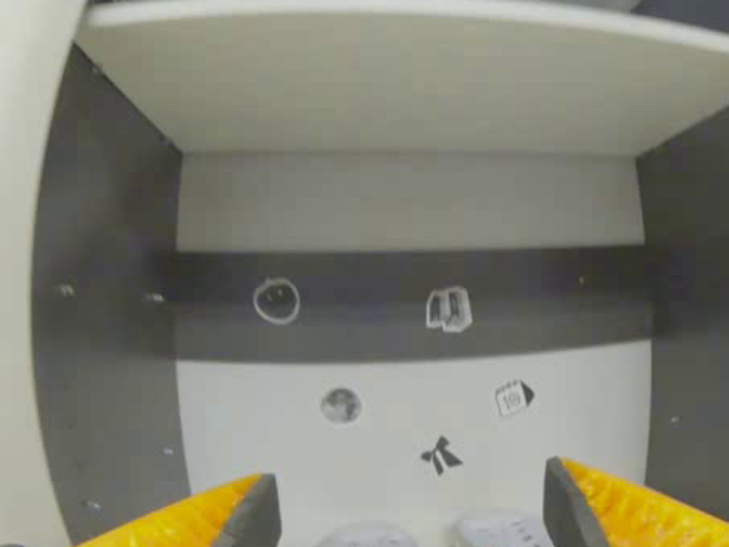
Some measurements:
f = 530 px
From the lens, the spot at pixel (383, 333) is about 0.487 metres away.
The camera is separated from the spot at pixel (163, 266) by 0.464 metres.
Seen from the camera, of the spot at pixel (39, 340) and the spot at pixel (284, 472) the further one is the spot at pixel (284, 472).
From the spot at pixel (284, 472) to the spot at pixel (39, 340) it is 0.297 metres.
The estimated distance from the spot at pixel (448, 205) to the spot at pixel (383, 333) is 0.157 metres.
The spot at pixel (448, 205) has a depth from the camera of 0.502 metres.
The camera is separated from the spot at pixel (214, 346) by 0.479 metres.
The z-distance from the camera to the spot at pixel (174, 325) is 0.482 metres.
